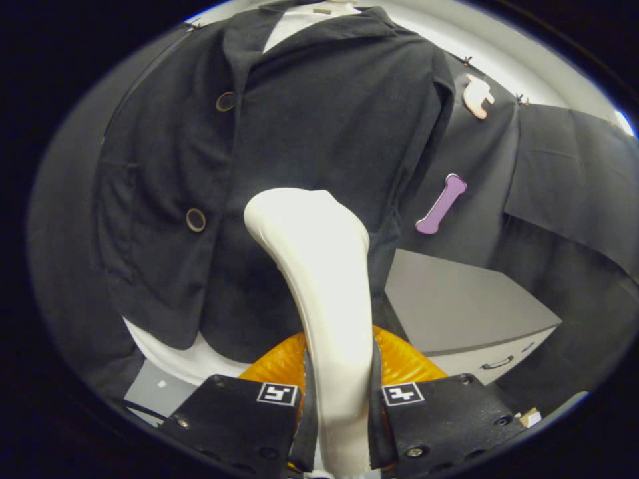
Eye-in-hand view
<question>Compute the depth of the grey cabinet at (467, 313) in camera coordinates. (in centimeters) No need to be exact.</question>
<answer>26</answer>
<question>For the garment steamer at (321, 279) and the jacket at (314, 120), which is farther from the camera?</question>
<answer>jacket</answer>
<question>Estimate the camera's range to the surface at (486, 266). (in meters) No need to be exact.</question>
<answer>0.80</answer>
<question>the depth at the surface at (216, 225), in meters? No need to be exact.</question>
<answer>0.18</answer>
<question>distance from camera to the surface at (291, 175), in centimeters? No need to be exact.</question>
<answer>17</answer>
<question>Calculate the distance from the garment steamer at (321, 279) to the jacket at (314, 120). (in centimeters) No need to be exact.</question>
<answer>15</answer>
